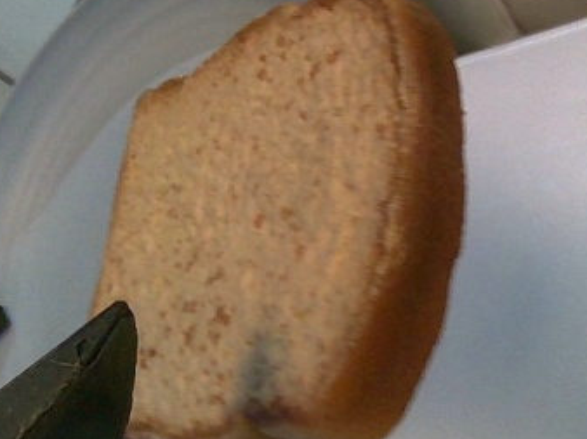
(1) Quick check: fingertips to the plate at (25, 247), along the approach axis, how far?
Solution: 146 mm from the fingertips.
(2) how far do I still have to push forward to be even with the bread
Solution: Around 38 mm forward.
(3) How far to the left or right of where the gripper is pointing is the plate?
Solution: 142 mm left, more or less.
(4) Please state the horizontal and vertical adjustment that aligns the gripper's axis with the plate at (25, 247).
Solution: You'd move 142 mm left and 92 mm down.
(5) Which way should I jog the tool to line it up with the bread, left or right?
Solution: left
